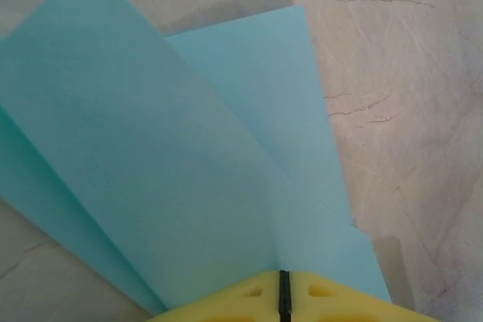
For the fingers to point straight at the paper at [171, 155], how much horizontal and vertical travel is needed? (Unit: centimetres) Roughly is fine. Number only. Count right and up as positive.
[-2, 4]
What's the depth of the paper at [171, 155] in this frame? (Unit: centimetres) Roughly is fine. Number only.
7
